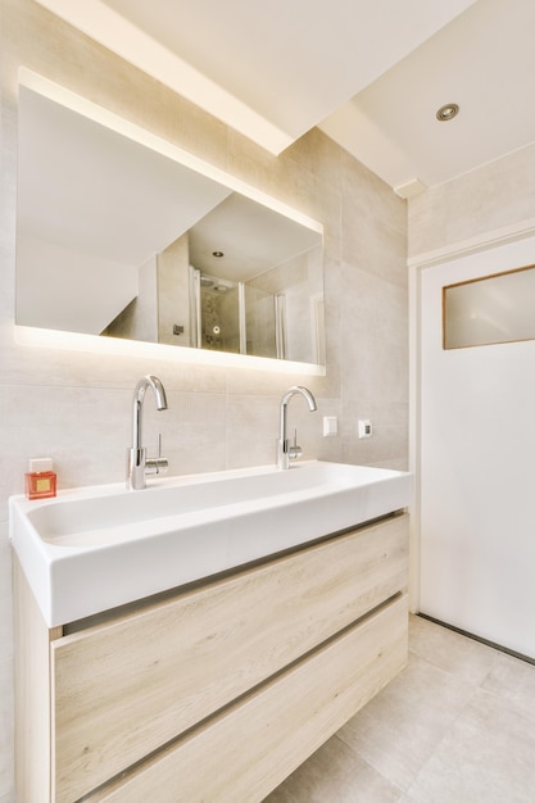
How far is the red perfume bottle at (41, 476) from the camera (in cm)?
86.0
